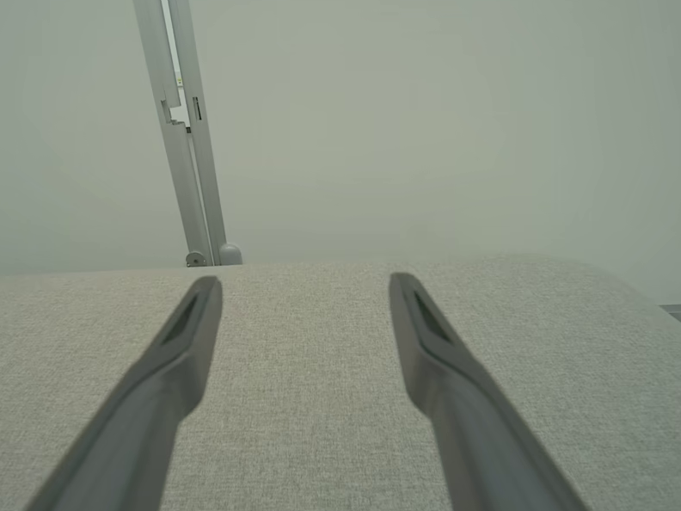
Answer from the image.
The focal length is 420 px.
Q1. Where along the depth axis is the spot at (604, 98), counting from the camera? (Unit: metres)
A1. 0.689 meters.

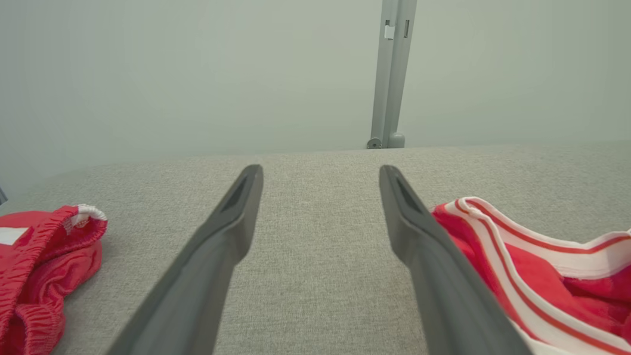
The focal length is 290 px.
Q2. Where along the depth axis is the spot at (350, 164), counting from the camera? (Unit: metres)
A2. 0.363 meters.

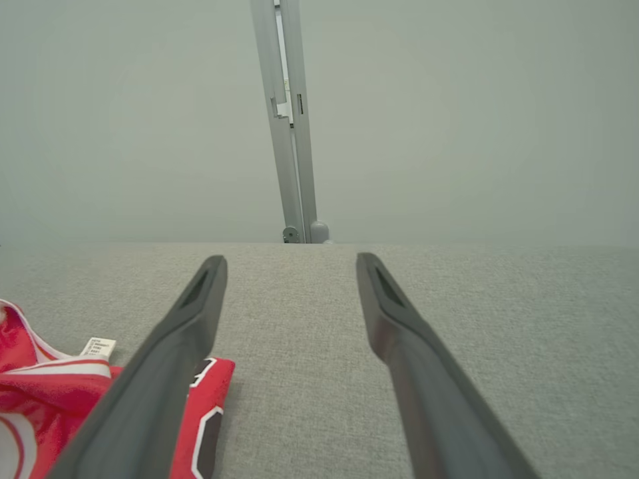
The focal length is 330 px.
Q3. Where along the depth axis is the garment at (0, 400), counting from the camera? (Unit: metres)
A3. 0.142 meters.

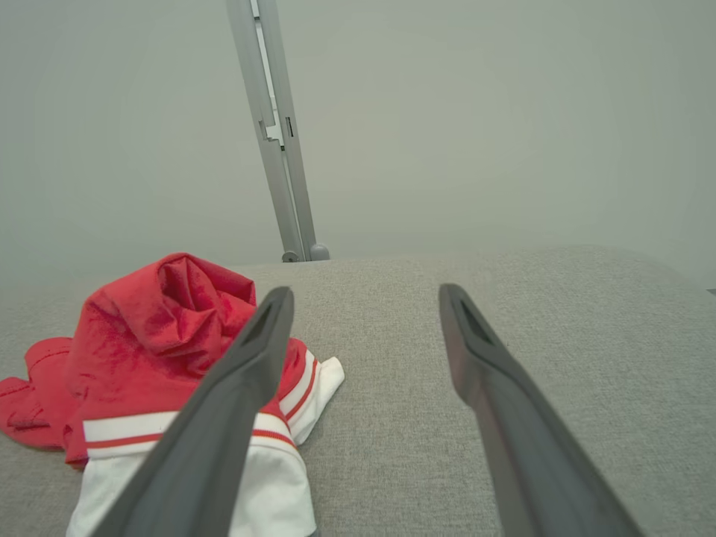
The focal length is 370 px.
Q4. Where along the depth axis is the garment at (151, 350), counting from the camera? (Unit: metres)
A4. 0.193 meters.

